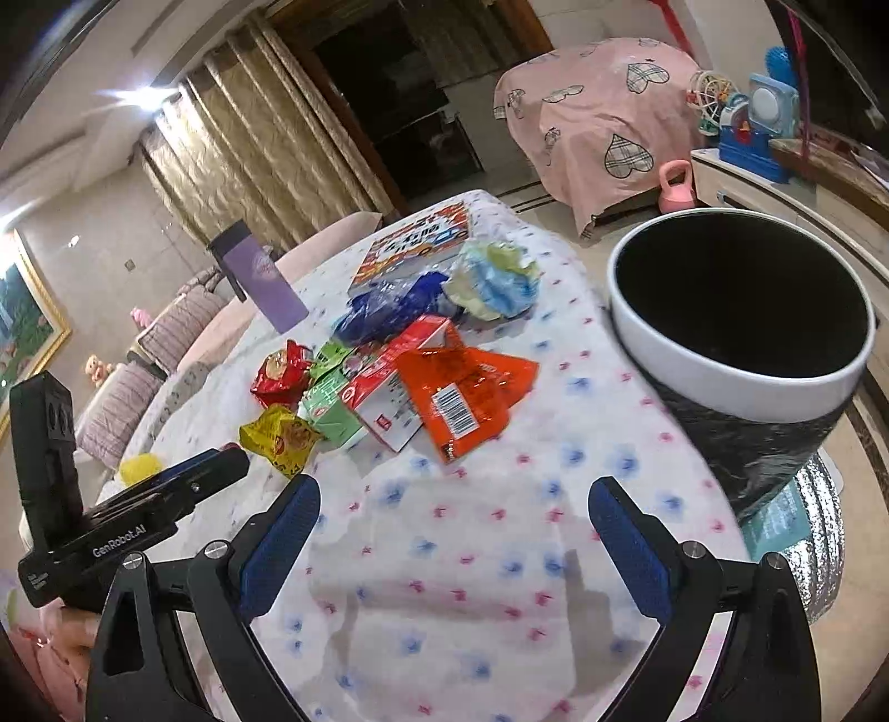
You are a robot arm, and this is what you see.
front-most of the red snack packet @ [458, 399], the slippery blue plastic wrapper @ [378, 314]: the red snack packet
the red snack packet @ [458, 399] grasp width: 48 millimetres
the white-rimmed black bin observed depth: 231 millimetres
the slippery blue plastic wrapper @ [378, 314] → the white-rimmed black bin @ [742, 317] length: 329 millimetres
